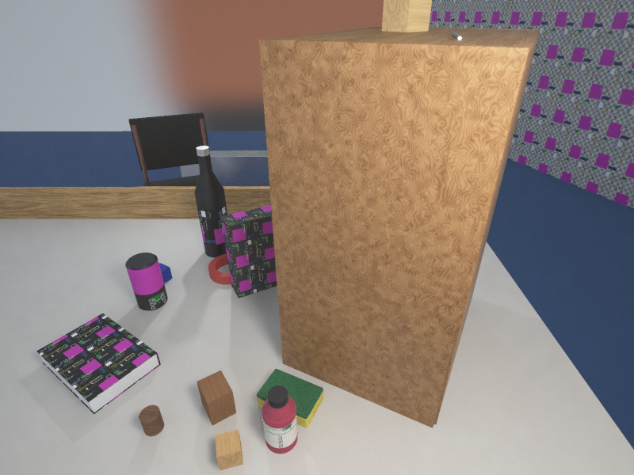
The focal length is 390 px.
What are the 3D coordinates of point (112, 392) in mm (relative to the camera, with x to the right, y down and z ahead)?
(-361, 273, 681)

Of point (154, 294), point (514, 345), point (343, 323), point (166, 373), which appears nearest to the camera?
point (343, 323)

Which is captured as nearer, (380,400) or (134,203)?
(380,400)

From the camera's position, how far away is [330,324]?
0.638 m

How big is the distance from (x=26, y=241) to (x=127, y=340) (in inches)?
25.95

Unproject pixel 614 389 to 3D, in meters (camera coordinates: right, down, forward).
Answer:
(1.252, 0.642, 1.629)

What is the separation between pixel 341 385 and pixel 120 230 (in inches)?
34.71

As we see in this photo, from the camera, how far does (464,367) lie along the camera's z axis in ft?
2.438

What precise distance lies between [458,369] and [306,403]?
0.305 m

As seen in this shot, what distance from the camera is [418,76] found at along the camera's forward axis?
1.318 ft

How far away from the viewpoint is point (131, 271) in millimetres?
829

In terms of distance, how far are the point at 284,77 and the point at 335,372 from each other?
0.493m

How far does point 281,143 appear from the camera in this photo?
0.520m

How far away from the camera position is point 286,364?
2.457 feet

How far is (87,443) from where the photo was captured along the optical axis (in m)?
0.617

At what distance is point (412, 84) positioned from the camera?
1.338 feet

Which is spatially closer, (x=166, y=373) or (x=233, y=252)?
(x=166, y=373)
